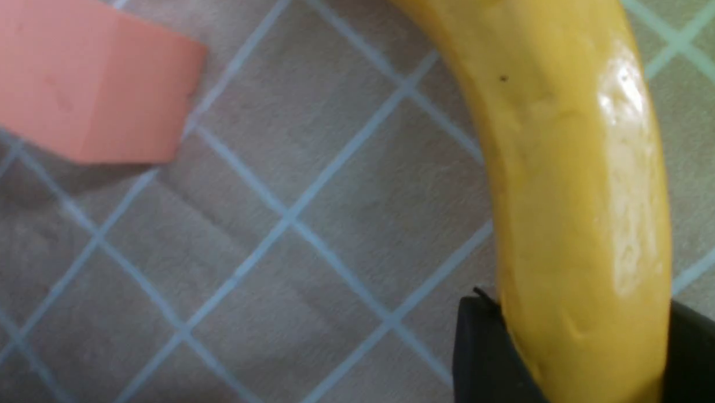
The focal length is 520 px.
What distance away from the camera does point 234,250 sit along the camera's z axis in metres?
0.16

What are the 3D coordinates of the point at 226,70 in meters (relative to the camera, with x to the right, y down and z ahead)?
(-0.039, -0.039, 0.155)

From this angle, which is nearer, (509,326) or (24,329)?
(509,326)

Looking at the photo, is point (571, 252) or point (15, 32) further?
point (15, 32)

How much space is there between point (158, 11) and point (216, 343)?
0.10m

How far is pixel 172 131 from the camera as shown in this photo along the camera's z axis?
0.15 m

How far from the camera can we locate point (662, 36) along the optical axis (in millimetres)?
123

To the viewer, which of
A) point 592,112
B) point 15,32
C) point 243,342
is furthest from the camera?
point 243,342

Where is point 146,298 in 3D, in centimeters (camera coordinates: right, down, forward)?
(-6.5, 3.0, 16.3)

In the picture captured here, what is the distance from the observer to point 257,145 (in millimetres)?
153

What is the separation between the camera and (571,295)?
0.09m

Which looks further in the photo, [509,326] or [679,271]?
[679,271]

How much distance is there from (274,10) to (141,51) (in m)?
0.04

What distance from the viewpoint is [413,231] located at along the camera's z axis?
0.14 m

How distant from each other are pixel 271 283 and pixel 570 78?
10.1 centimetres

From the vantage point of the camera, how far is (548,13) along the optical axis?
84 millimetres

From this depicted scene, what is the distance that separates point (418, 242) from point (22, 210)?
0.430 ft

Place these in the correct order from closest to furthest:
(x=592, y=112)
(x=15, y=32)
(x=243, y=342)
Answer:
(x=592, y=112) < (x=15, y=32) < (x=243, y=342)

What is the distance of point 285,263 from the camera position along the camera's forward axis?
15.2 cm

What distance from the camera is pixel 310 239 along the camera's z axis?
0.491ft

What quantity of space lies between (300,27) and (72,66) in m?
0.06

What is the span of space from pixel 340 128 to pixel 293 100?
1.6 cm

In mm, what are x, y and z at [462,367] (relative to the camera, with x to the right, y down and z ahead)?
(20, 31, 98)
